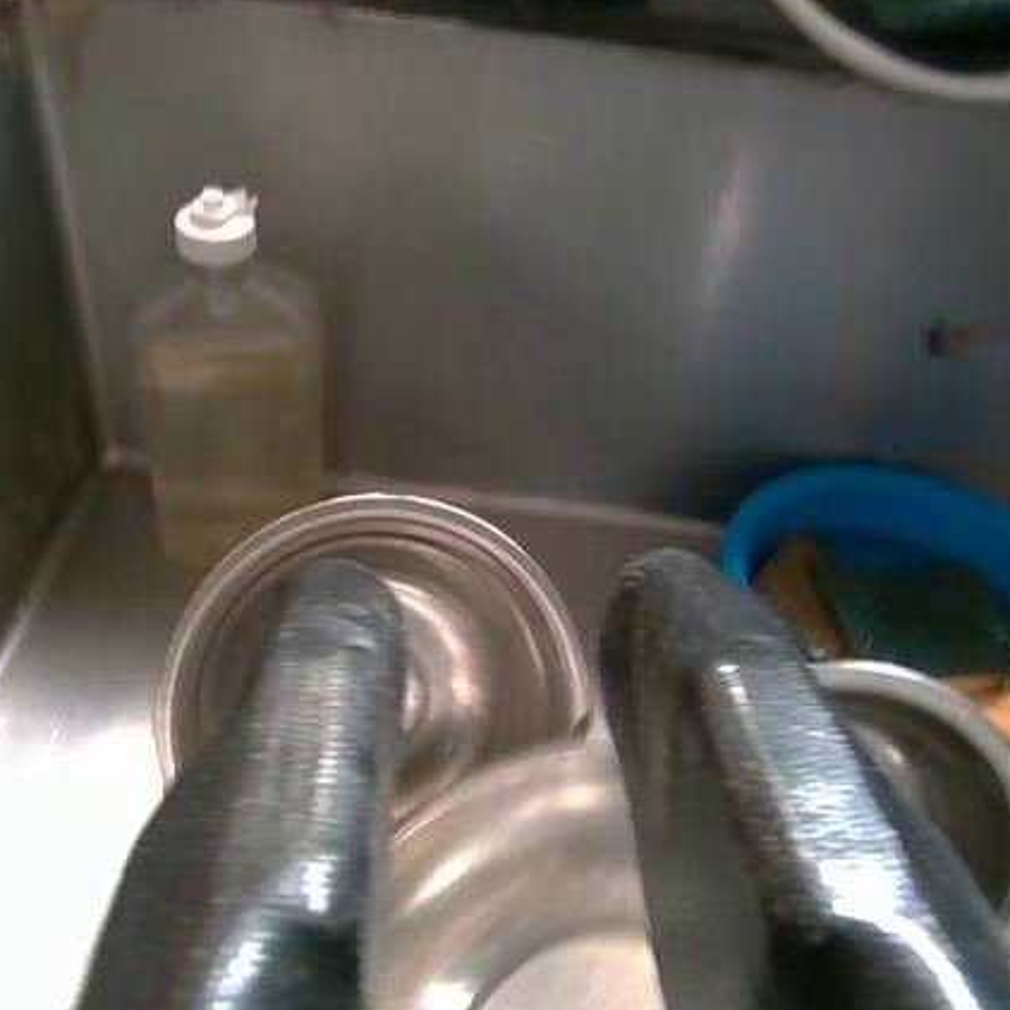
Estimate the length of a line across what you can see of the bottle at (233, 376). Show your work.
Physical span ≈ 7.3 cm
Opposite edges: (135, 376), (324, 376)
Apparent span = 324 − 135 = 189 px
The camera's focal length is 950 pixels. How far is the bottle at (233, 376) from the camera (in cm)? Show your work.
Distance = focal length × physical span / apparent span = 950 × 7.3 / 189 = 36.7 cm
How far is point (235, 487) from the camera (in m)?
0.399
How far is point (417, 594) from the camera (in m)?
0.355
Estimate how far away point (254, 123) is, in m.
0.356
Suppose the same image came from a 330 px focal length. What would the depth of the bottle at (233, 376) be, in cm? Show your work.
Distance = focal length × physical span / apparent span = 330 × 7.3 / 189 = 12.7 cm
